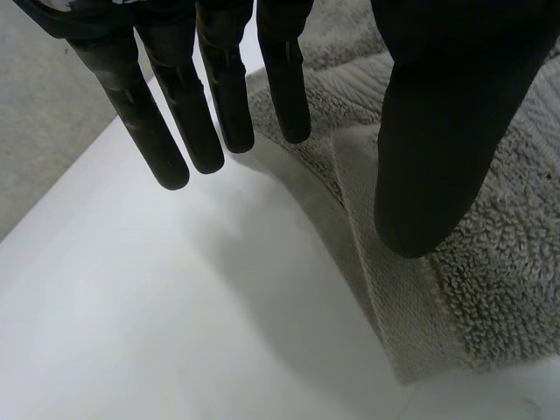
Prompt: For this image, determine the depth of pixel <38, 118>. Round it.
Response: 0.47 meters.

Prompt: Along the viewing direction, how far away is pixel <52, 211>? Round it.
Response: 0.45 meters.

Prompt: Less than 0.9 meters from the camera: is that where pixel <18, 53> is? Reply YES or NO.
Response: YES.

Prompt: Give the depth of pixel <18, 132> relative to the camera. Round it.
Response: 0.46 meters.

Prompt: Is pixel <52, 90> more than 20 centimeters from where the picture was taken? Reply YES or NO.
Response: YES.

